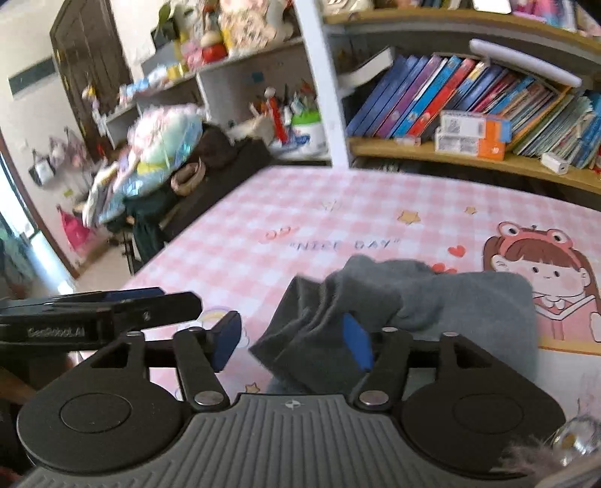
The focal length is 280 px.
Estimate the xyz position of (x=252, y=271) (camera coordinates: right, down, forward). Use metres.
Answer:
(-0.053, 0.030, 0.389)

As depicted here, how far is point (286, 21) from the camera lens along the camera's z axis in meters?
0.462

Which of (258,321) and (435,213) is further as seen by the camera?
(435,213)

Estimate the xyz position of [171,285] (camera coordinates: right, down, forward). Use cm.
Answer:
(-18.4, 5.4, 40.7)

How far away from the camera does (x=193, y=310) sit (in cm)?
17.2

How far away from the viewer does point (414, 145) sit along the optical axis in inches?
20.63

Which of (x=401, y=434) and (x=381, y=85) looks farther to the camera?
(x=381, y=85)

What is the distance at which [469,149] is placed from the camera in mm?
440

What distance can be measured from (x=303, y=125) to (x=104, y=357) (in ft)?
2.205

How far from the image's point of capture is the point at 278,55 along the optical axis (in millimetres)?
758

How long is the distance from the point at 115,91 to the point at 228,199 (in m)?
1.440

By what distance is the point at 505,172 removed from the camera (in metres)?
0.437

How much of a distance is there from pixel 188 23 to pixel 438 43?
92.4cm

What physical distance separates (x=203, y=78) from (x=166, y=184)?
37.0 cm

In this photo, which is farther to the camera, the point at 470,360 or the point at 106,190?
the point at 106,190

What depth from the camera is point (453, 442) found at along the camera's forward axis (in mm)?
38

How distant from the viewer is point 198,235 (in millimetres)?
509

